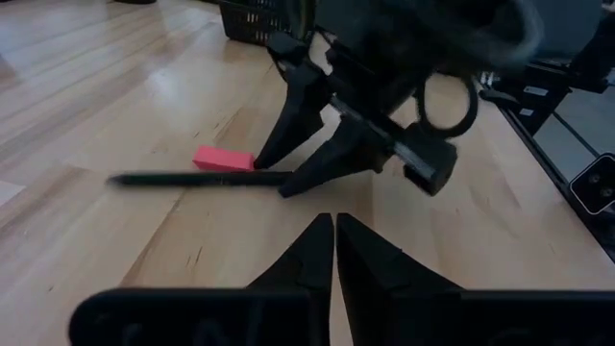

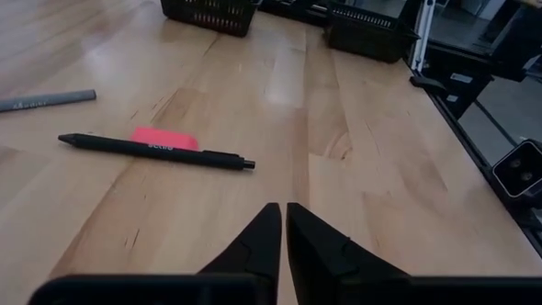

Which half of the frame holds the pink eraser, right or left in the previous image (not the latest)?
left

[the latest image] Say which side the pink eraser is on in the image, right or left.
left

